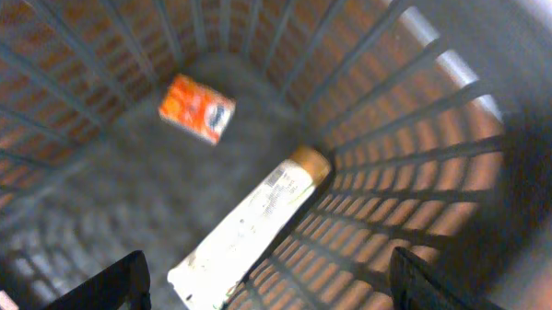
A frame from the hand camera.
The depth of the spot at [354, 233] is 0.24 m.
The depth of the spot at [121, 96] is 0.30 m.
The depth of the spot at [482, 129] is 0.18 m.
The depth of the spot at [227, 292] is 0.30 m.
The depth of the spot at [83, 110] is 0.28 m.
The depth of the spot at [59, 263] is 0.31 m.
